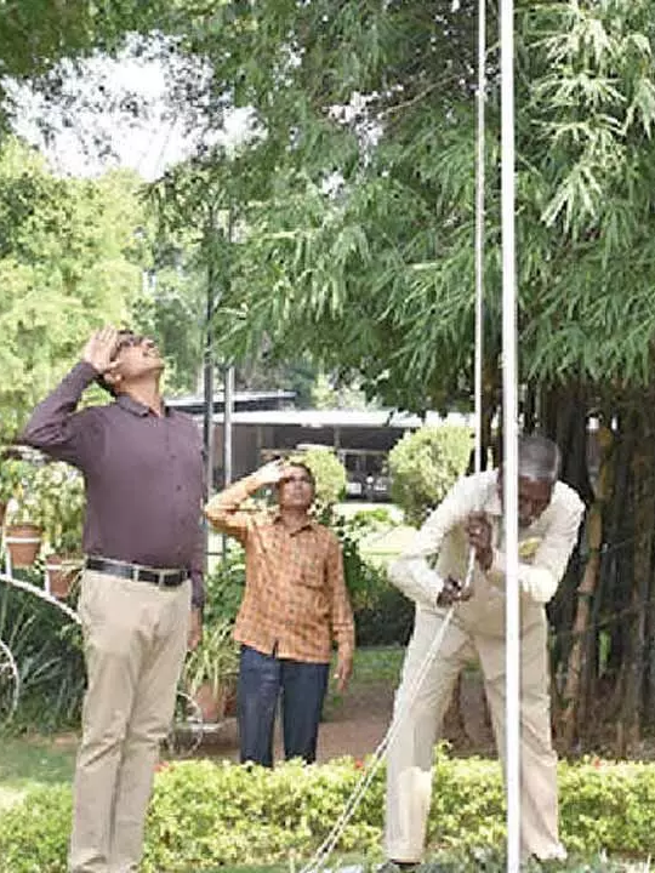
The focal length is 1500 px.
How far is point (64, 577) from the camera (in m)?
7.875
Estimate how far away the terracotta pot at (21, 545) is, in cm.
764.8
